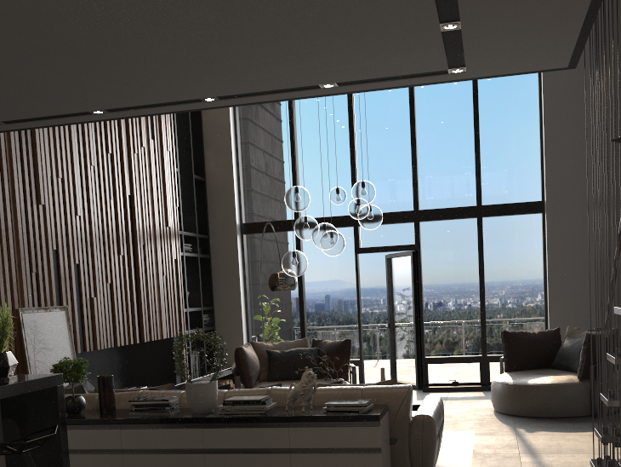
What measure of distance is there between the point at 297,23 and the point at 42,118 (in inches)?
87.3

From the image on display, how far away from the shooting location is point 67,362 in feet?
16.6

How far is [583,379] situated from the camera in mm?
7663

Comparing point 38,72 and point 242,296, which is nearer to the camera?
point 38,72

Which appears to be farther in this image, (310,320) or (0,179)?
(310,320)

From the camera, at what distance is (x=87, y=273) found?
728cm

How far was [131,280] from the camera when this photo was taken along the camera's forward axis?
26.7 feet

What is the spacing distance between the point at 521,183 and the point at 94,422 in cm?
719

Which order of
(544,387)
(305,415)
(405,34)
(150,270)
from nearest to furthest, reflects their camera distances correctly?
(405,34)
(305,415)
(544,387)
(150,270)

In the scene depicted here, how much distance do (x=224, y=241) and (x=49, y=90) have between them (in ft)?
21.8

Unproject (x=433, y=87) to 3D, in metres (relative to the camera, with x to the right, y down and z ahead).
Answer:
(1.69, -1.97, 10.64)

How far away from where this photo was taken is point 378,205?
10708 mm

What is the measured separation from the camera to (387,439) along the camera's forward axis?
15.3 feet

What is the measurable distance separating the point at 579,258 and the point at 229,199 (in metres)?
4.91

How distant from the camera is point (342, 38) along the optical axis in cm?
373

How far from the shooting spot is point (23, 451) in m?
2.74

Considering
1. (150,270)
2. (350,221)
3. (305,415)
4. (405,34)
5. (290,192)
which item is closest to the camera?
(405,34)

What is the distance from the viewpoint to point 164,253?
9.07m

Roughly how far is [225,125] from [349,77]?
684cm

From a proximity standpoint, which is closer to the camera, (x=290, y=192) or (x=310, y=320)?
(x=290, y=192)

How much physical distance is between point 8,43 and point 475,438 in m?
5.18

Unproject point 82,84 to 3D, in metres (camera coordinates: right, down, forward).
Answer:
(-1.24, -0.79, 4.26)

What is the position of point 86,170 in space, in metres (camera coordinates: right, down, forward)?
(-2.18, -0.59, 7.49)
